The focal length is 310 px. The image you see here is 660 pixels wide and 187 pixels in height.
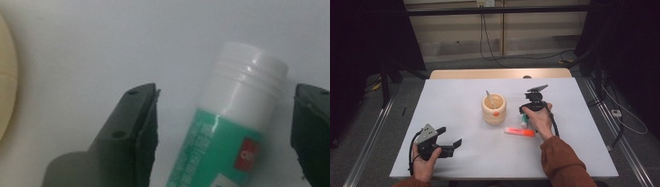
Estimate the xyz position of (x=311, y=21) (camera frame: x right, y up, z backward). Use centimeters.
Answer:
(5.9, 2.9, -11.9)

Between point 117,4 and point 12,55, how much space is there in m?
0.049

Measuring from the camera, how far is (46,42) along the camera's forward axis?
0.149 m

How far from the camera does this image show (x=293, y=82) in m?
0.118

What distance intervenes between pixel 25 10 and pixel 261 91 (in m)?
0.119

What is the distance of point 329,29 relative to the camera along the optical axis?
11.7 cm

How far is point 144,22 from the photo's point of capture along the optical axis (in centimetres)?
13.8

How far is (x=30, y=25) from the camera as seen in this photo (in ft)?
0.501

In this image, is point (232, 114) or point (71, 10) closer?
point (232, 114)

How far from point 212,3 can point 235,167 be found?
0.229ft

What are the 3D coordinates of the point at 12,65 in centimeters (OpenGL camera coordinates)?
(-6.4, 1.2, -13.8)

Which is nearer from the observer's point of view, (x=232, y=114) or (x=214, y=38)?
(x=232, y=114)

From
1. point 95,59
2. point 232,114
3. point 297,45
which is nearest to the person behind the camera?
point 232,114

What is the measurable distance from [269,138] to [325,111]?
0.045 meters

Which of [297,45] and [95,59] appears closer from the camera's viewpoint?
[297,45]

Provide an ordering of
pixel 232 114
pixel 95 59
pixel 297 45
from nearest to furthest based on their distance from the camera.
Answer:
pixel 232 114 → pixel 297 45 → pixel 95 59

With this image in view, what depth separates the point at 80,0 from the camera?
147mm

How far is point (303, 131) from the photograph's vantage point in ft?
0.276

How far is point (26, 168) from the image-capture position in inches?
5.62

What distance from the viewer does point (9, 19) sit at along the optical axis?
15.6 centimetres

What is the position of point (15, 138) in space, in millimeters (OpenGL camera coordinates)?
(-66, -20, -147)

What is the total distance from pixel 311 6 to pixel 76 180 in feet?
0.353
